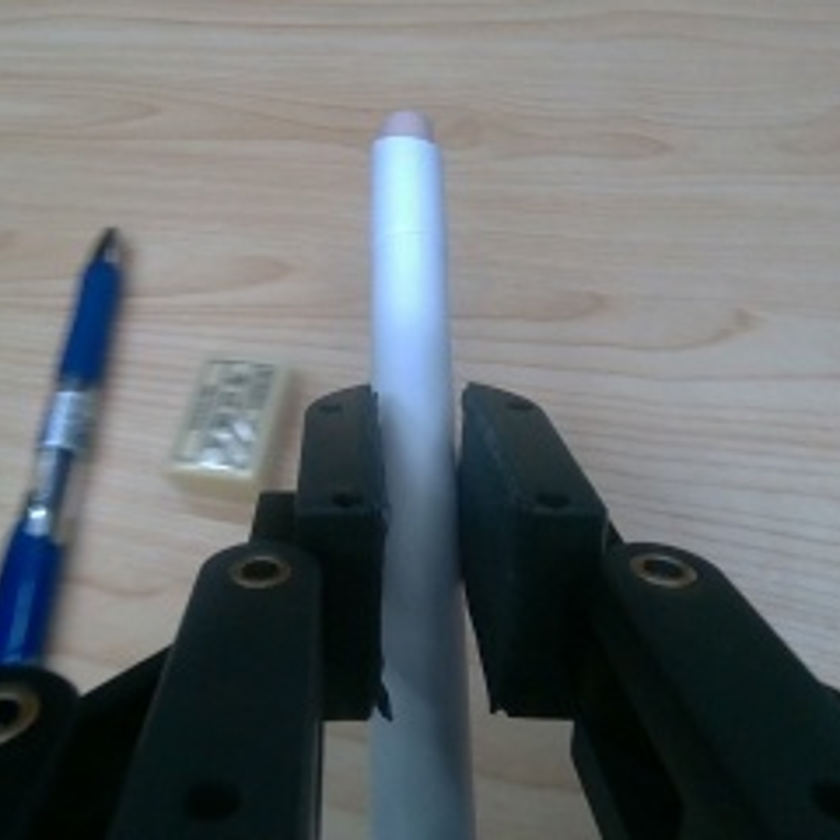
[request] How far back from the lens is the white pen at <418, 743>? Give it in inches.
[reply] Estimated at 3.5 inches.
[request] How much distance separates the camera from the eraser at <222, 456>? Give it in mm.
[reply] Around 168 millimetres.
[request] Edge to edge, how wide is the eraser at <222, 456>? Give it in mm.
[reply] It's about 23 millimetres across.
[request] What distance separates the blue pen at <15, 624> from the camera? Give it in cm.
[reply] Looks like 16.0 centimetres.
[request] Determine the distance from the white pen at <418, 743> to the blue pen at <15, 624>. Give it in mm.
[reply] Close to 105 millimetres.
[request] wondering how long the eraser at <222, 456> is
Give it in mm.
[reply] Around 32 millimetres long.
